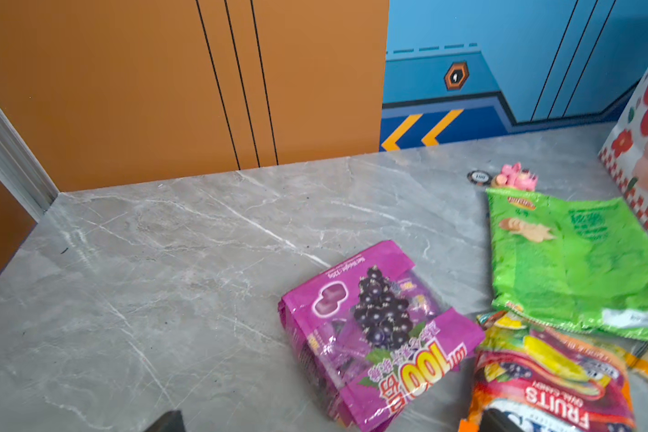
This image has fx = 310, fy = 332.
If the green packet at (581, 274) and the purple packet at (378, 342) swapped places, which one would move leftward in the picture, the purple packet at (378, 342) or the green packet at (581, 274)?
Answer: the green packet
To shift a digital zoom from framing the green packet at (581, 274) to framing the purple packet at (378, 342), which horizontal direction must the view pan in the image, left or right?
Answer: left
